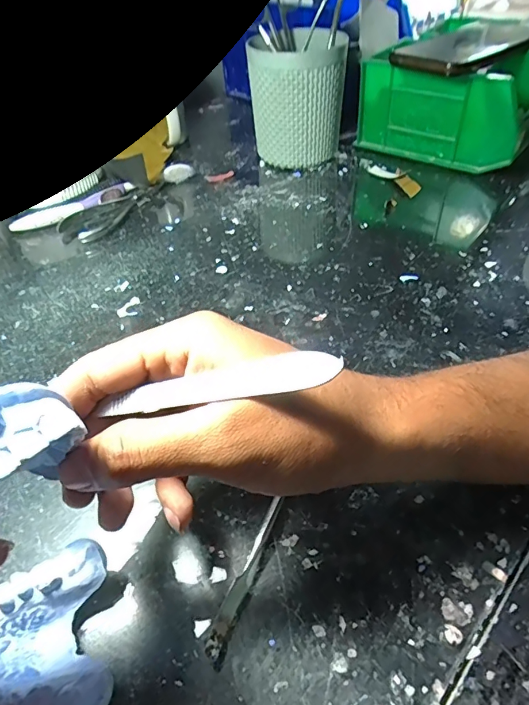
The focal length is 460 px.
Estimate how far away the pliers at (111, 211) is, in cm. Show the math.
Edges: (57, 229), (165, 186)
Physical size across the line of sight ≈ 11.4 cm
Size in the image = sqrt((165 - 57)^2 + (229 - 186)^2) = 116 px
Distance from the camera = focal length * physical size / size in the image = 460 * 11.4 / 116 = 45.2 cm
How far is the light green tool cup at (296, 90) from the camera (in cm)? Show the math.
Edges: (296, 28), (296, 170)
Physical size across the line of sight ≈ 15.0 cm
Size in the image = 170 - 28 = 142 px
Distance from the camera = focal length * physical size / size in the image = 460 * 15.0 / 142 = 48.6 cm
